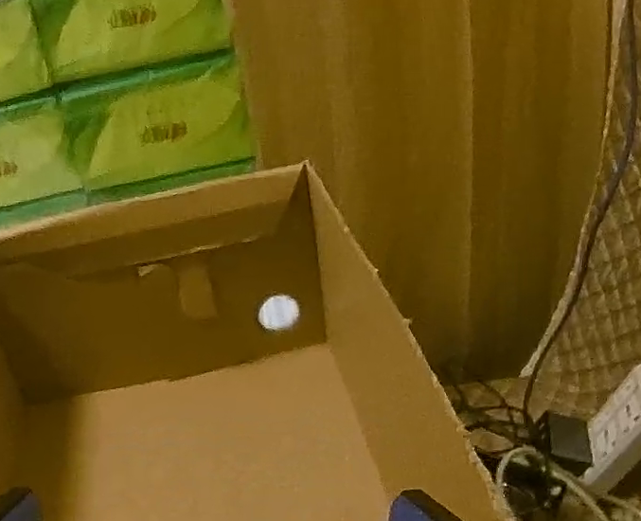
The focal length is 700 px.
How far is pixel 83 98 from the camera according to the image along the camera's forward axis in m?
0.475

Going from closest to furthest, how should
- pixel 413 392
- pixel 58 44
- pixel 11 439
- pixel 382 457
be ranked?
pixel 413 392 → pixel 382 457 → pixel 11 439 → pixel 58 44

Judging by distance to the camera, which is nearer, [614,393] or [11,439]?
[11,439]

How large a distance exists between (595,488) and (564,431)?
0.234 feet

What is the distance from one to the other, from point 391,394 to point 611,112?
56.9 centimetres

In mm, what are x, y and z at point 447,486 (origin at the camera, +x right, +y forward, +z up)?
(45, 232, -76)

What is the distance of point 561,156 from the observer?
0.875 meters

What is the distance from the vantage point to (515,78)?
2.636 ft

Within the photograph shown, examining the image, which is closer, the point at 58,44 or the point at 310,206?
the point at 310,206

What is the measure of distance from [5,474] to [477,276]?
700mm

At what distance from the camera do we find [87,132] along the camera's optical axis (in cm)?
48.7

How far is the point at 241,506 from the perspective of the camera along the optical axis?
357mm

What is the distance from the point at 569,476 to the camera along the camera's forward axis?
68.4cm

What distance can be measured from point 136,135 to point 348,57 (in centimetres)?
32.0

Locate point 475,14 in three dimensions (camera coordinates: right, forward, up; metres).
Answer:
(0.179, 0.751, 0.275)

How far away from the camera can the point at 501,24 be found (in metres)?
0.765

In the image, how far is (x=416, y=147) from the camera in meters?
0.814

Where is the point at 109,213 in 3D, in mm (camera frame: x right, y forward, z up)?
(-116, 380, 27)

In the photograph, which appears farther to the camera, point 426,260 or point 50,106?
point 426,260

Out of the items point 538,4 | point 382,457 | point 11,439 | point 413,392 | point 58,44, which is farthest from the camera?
point 538,4

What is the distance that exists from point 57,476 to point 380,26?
22.04 inches

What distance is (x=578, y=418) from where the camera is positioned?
73.5 cm

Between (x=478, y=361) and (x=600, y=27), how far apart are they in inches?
19.48
